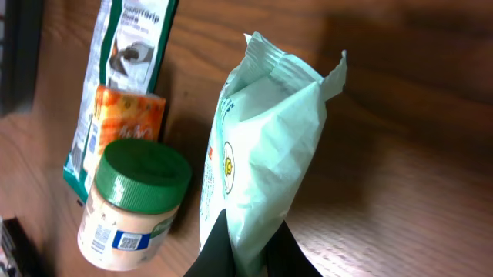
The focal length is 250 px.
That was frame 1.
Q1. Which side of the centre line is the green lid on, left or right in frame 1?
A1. left

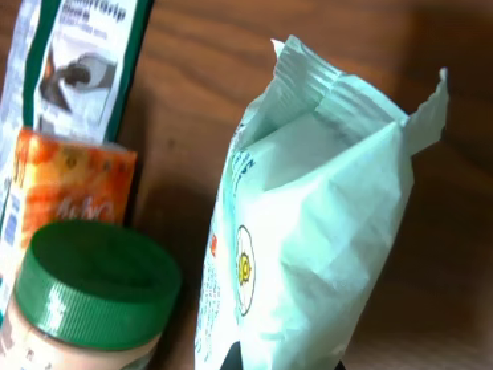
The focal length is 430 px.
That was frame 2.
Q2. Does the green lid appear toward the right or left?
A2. left

